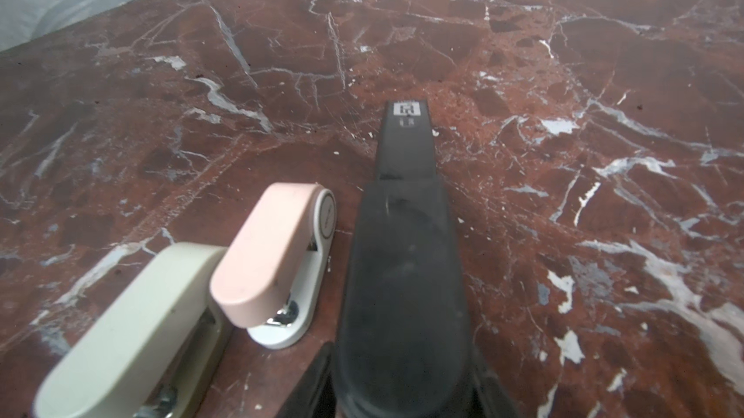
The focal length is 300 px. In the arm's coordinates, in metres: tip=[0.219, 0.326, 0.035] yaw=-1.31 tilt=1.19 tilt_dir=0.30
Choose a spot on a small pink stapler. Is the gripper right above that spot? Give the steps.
Small pink stapler: at (266, 282)
Spot straight below the gripper: (397, 374)
Error right in the image ~ -0.040 m
Error up in the image ~ 0.019 m
Image right, in the arm's axes = (cos(yaw), sin(yaw)) = (cos(-1.31), sin(-1.31)) = (0.258, -0.966)
Image up, in the arm's axes = (-sin(yaw), cos(yaw)) = (0.966, 0.258)
Move = error right * image right + error up * image up = -0.040 * (0.258, -0.966) + 0.019 * (0.966, 0.258) = (0.008, 0.044) m
Goal = tip + move = (0.219, 0.326) + (0.008, 0.044) = (0.227, 0.370) m
Length of the move = sqrt(0.008**2 + 0.044**2) = 0.045 m
Lined up (within 0.02 m)? 0.045 >= 0.02, so no
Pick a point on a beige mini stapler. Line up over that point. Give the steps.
Beige mini stapler: at (129, 382)
Spot straight below the gripper: (397, 374)
Error right in the image ~ -0.077 m
Error up in the image ~ -0.007 m
Image right, in the arm's axes = (cos(yaw), sin(yaw)) = (cos(-1.31), sin(-1.31)) = (0.258, -0.966)
Image up, in the arm's axes = (-sin(yaw), cos(yaw)) = (0.966, 0.258)
Move = error right * image right + error up * image up = -0.077 * (0.258, -0.966) + (-0.007) * (0.966, 0.258) = (-0.027, 0.073) m
Goal = tip + move = (0.219, 0.326) + (-0.027, 0.073) = (0.192, 0.399) m
Length of the move = sqrt((-0.027)**2 + 0.073**2) = 0.078 m
Lined up to begin with (within 0.02 m)? 0.078 >= 0.02, so no
